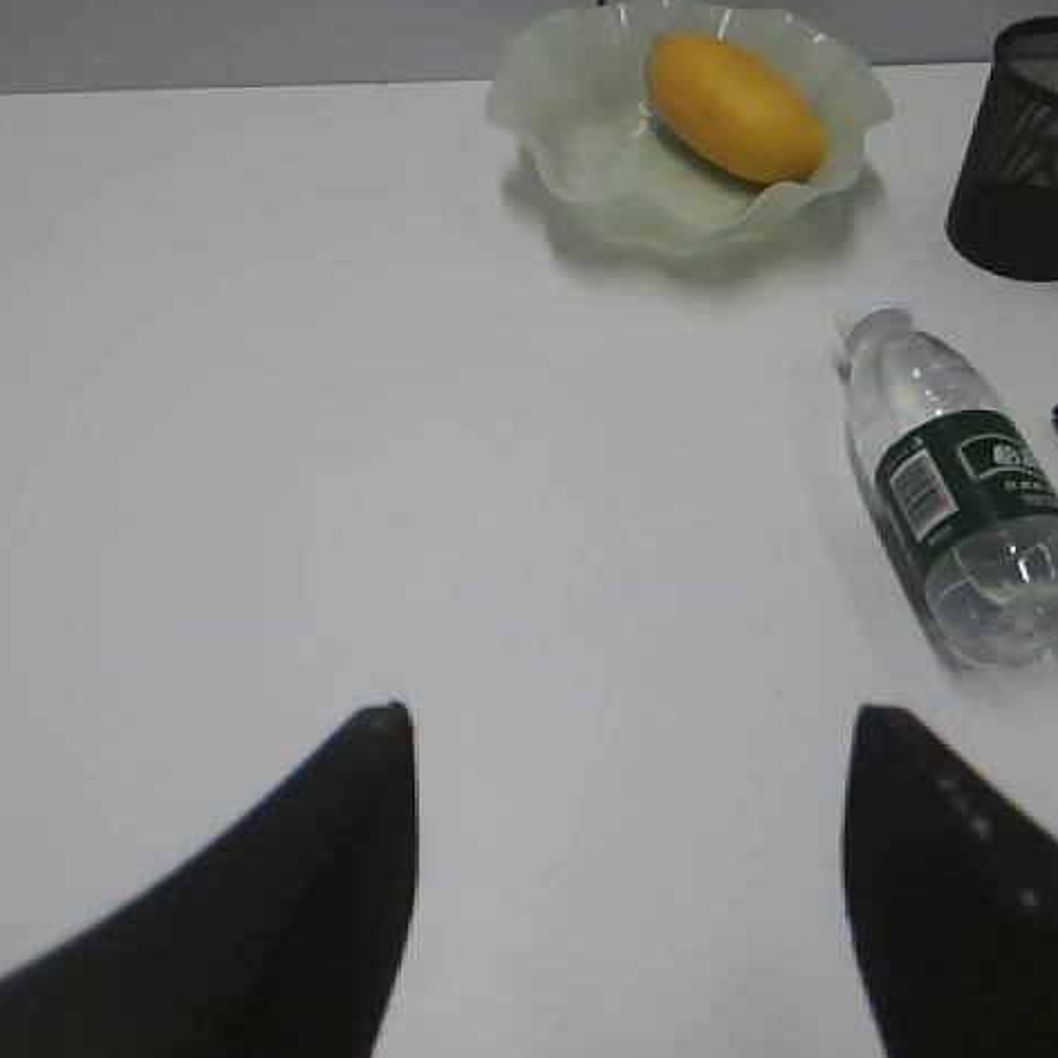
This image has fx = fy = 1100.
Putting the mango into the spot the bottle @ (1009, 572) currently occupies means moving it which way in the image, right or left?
right
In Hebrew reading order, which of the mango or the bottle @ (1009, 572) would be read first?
the bottle
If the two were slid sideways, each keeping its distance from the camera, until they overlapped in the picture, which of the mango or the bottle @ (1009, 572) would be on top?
the bottle
